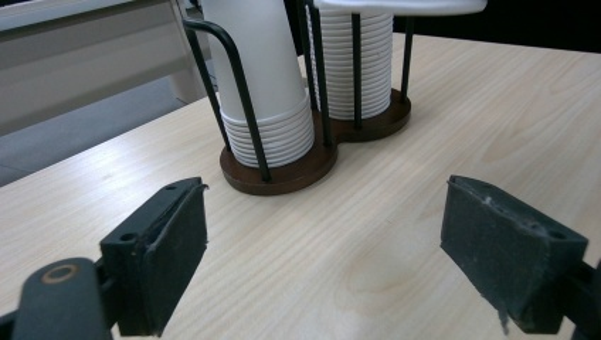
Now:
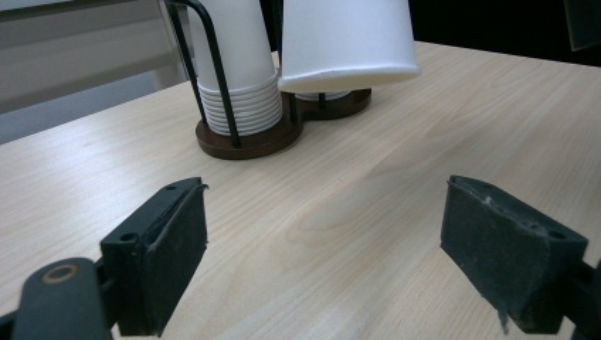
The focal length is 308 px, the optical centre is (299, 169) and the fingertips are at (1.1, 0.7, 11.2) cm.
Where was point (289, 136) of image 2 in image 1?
[324, 167]
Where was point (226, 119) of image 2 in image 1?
[253, 151]
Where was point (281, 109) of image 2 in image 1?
[313, 133]
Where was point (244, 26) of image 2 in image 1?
[272, 48]
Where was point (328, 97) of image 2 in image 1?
[364, 114]
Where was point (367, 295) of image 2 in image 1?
out of view
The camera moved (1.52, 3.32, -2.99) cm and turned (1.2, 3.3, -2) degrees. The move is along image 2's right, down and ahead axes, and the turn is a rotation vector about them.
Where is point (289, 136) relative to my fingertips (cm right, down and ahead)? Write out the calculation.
Match in image 1: (324, 167)
Lens distortion: small
Without the rotation = (324, 167) rotated by (-1.2, -3.3, 2) degrees = (306, 174)
Disparity in y = 174 - 136 = 38 px
Pixels from centre = 174 - 169 = 5 px
Depth = (focal length * move down - pixels from centre * move ahead) / disparity = (308 * 3.32 - 5 * (-2.99)) / 38 = (1022.56 - (-14.95)) / 38 = 1037.51 / 38 = 27.3 cm
Right of the camera = (x - centre x) * depth / focal length = (289 - 299) * 27.3 / 308 = -0.9 cm
Down from the camera = (y - centre y) * depth / focal length = (136 - 169) * 27.3 / 308 = -2.9 cm
From the fingertips = (right, down, depth) - fingertips = (-0.9, -2.9, 27.3) - (1.1, 0.7, 11.2) = (-2.0, -3.6, 16.1) cm
Between the fingers? no
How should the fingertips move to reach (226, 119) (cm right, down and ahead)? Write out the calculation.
Match in image 1: (253, 151)
Lens distortion: small
Without the rotation = (253, 151) rotated by (-1.2, -3.3, 2) degrees = (235, 155)
Disparity in y = 155 - 119 = 36 px
Pixels from centre = 155 - 169 = -14 px
Depth = (focal length * move down - pixels from centre * move ahead) / disparity = (308 * 3.32 - (-14) * (-2.99)) / 36 = (1022.56 - 41.86) / 36 = 980.7 / 36 = 27.2 cm
Right of the camera = (x - centre x) * depth / focal length = (226 - 299) * 27.2 / 308 = -6.4 cm
Down from the camera = (y - centre y) * depth / focal length = (119 - 169) * 27.2 / 308 = -4.4 cm
From the fingertips = (right, down, depth) - fingertips = (-6.4, -4.4, 27.2) - (1.1, 0.7, 11.2) = (-7.5, -5.1, 16.0) cm
Between the fingers? no
